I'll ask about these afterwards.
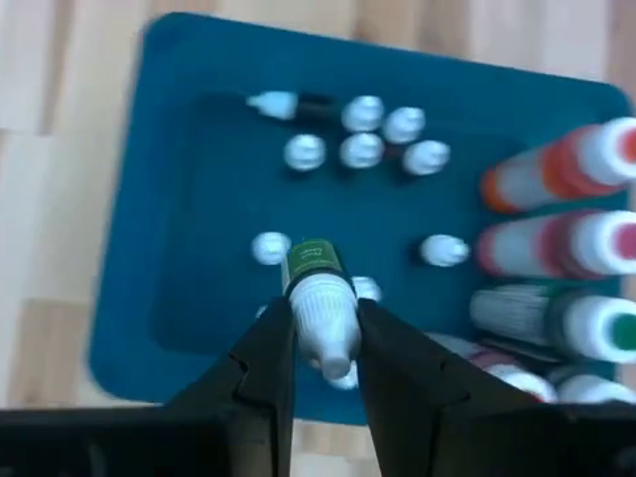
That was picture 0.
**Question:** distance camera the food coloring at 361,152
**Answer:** 24.2 centimeters

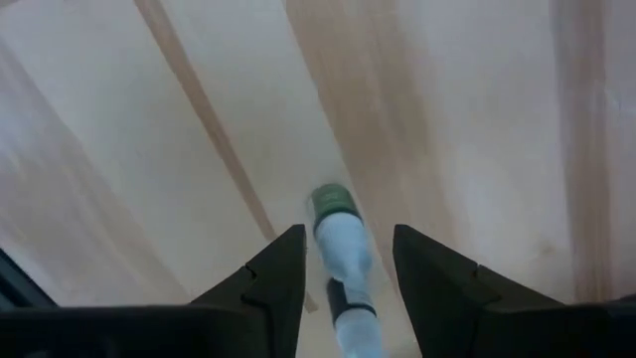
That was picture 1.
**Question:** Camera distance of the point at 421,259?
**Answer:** 8.3 centimeters

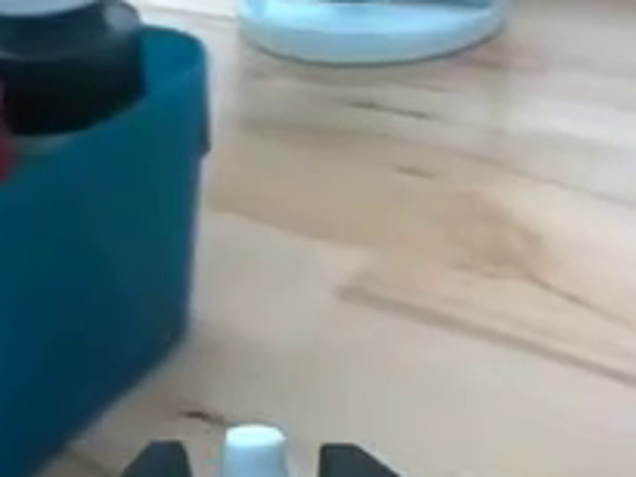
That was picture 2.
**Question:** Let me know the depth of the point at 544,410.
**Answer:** 21.6 centimeters

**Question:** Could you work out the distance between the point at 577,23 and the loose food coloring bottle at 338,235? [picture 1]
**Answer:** 12.1 centimeters

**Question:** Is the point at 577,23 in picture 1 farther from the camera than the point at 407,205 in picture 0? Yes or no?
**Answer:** no

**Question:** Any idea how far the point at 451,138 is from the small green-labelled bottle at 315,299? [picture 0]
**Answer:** 22.1 centimeters

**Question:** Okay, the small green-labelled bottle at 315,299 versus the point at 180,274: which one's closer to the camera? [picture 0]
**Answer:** the small green-labelled bottle at 315,299

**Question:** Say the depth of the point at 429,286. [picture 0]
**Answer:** 28.2 centimeters

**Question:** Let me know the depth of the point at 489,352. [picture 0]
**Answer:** 21.6 centimeters

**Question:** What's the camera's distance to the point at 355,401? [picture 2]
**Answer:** 21.9 centimeters

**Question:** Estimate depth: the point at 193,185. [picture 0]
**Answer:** 26.6 centimeters

